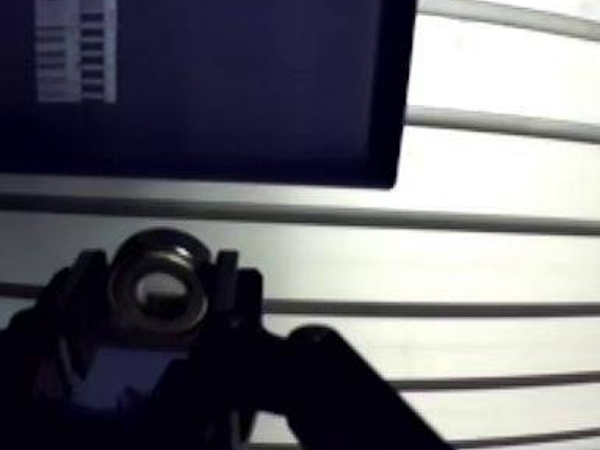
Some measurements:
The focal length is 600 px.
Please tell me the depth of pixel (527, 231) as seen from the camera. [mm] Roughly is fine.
Approx. 289 mm.
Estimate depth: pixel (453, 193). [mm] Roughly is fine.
Approx. 276 mm.
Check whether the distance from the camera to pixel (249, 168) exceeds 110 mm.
Yes.
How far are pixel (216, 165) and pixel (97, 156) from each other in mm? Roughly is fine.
Approx. 53 mm.
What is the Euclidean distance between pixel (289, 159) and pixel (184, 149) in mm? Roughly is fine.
Approx. 45 mm.
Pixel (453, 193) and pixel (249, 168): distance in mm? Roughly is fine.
Approx. 96 mm.
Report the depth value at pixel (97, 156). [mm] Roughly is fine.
Approx. 251 mm.
